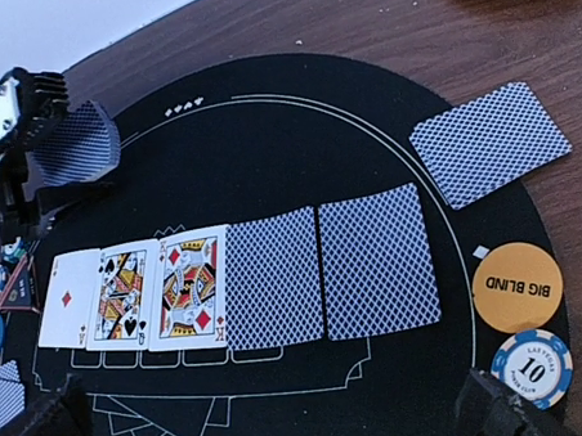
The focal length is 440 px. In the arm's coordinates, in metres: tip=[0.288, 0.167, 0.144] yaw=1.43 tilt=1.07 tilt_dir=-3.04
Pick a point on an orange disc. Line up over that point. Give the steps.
Orange disc: pixel (518, 281)
Where the gripper would land: (389, 418)
Offset right in the image: about 0.077 m
Offset up in the image: about 0.058 m
Image right, in the arm's axes = (cos(yaw), sin(yaw)) = (cos(1.43), sin(1.43)) = (0.140, 0.990)
Image up, in the arm's axes = (-sin(yaw), cos(yaw)) = (-0.990, 0.140)
Move = offset right * image right + offset up * image up = 0.077 * (0.140, 0.990) + 0.058 * (-0.990, 0.140) = (-0.047, 0.084) m
Target = tip + move = (0.288, 0.167) + (-0.047, 0.084) = (0.241, 0.251) m
Length of the move = sqrt((-0.047)^2 + 0.084^2) = 0.096 m
Lined up before moving (within 0.02 m)? 0.096 >= 0.02, so no
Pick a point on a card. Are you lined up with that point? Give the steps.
Card: pixel (189, 282)
Where the gripper would land: (389, 418)
Offset right in the image: about -0.121 m
Offset up in the image: about 0.096 m
Image right, in the arm's axes = (cos(yaw), sin(yaw)) = (cos(1.43), sin(1.43)) = (0.140, 0.990)
Image up, in the arm's axes = (-sin(yaw), cos(yaw)) = (-0.990, 0.140)
Move = offset right * image right + offset up * image up = -0.121 * (0.140, 0.990) + 0.096 * (-0.990, 0.140) = (-0.112, -0.106) m
Target = tip + move = (0.288, 0.167) + (-0.112, -0.106) = (0.176, 0.061) m
Length of the move = sqrt((-0.112)^2 + (-0.106)^2) = 0.154 m
Lined up (within 0.02 m)? 0.154 >= 0.02, so no
